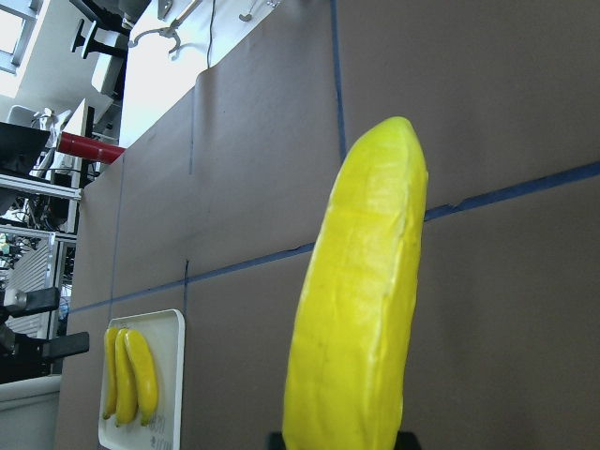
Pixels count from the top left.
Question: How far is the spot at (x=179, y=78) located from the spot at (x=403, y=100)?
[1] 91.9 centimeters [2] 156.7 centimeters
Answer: [1] 91.9 centimeters

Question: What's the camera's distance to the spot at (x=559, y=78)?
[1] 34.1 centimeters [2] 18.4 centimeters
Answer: [1] 34.1 centimeters

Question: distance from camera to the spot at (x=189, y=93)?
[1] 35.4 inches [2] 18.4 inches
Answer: [1] 35.4 inches

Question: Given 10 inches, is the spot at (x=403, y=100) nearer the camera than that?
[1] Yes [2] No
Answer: [2] No

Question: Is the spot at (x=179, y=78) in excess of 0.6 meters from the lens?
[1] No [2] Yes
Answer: [2] Yes

